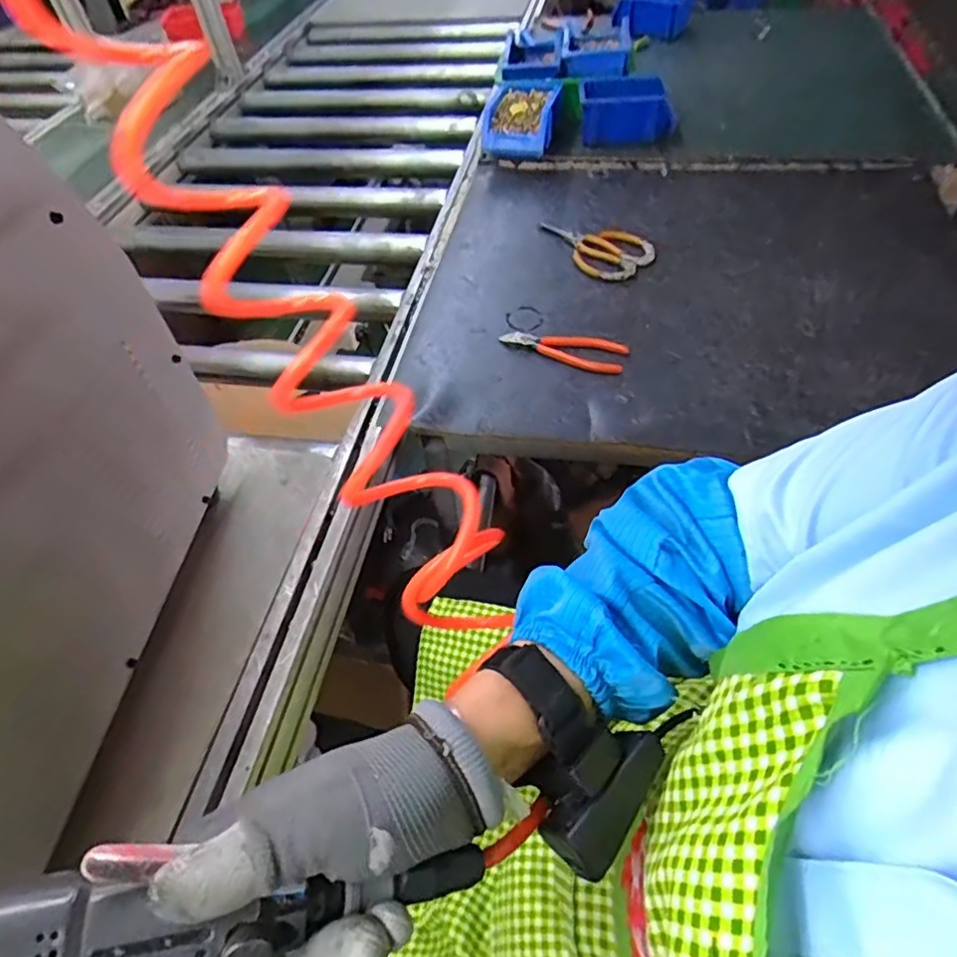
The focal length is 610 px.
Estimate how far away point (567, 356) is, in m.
0.741
